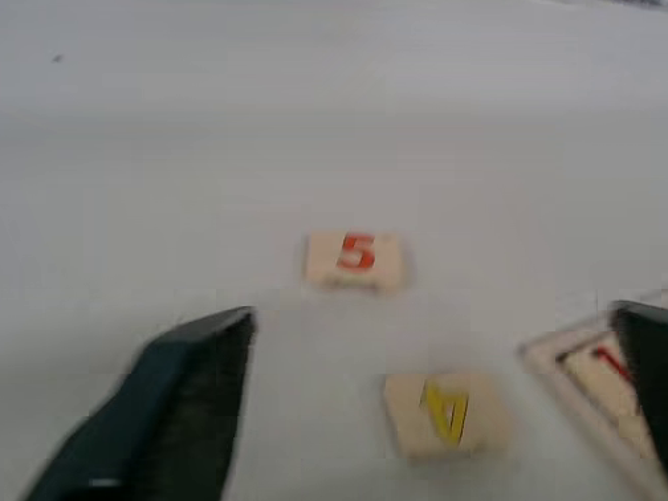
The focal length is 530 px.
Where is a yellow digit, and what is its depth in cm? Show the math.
Pixel: (448, 407)
Opposite edges: (428, 411), (464, 419)
Span in the image = sqrt((464 - 428)**2 + (419 - 411)**2) = 37 px
Physical span ~ 1.1 cm
Distance = focal length * physical span / span in the image = 530 * 1.1 / 37 = 15.8 cm
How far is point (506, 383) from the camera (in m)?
0.17
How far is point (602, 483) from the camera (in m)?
0.15
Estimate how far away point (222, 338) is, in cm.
8.3
